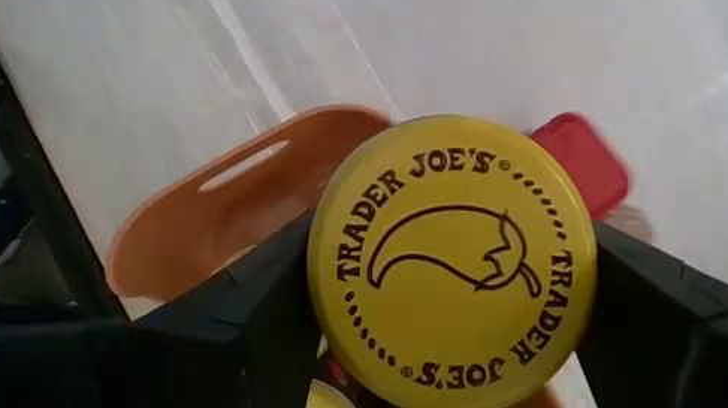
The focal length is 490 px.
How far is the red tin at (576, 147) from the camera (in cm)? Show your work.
Actual span ≈ 4.8 cm
Edges: (553, 116), (618, 204)
Apparent span = √((618 − 553)² + (204 − 116)²) = 109 px
Distance from the camera = focal length × actual span / apparent span = 490 × 4.8 / 109 = 21.6 cm
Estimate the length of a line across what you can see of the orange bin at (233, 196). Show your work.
Actual span ≈ 13.8 cm
Edges: (109, 285), (370, 109)
Apparent span = √((370 − 109)² + (285 − 109)²) = 315 px
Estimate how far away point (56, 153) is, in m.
0.299
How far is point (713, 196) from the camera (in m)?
0.296
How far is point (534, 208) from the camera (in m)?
0.082
